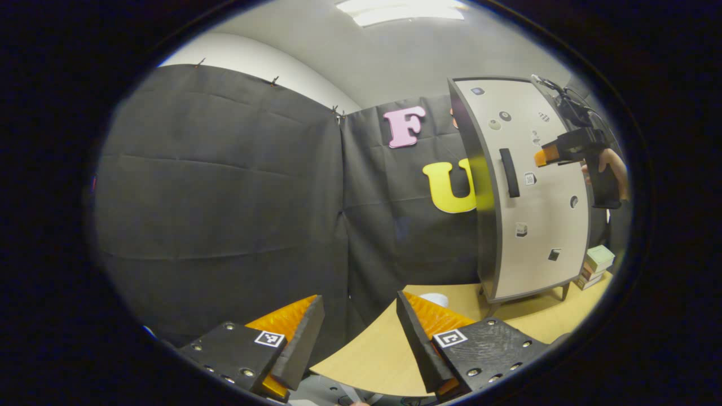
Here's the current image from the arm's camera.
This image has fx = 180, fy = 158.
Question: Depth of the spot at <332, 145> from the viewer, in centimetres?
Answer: That's 141.4 centimetres.

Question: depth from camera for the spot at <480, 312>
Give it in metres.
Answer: I'd estimate 0.505 metres.

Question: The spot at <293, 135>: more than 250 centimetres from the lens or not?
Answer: No

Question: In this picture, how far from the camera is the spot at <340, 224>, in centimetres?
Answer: I'd estimate 131.9 centimetres.

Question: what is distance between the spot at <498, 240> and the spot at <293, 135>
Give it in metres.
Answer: I get 1.264 metres.

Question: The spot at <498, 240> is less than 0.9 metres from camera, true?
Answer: Yes

